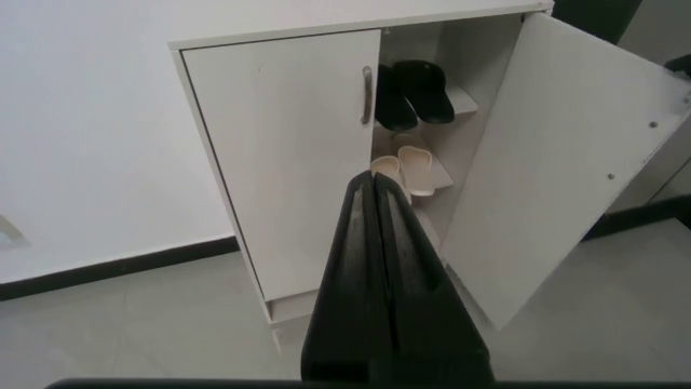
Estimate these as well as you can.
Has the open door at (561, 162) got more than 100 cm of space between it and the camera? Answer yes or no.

No

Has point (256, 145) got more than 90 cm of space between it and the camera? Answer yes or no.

No

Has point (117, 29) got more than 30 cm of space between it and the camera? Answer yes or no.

Yes

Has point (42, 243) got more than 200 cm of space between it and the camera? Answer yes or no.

No

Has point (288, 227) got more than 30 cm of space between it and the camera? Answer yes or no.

Yes

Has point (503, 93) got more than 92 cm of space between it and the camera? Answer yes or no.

No

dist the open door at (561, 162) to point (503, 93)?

That's roughly 15.9 cm.

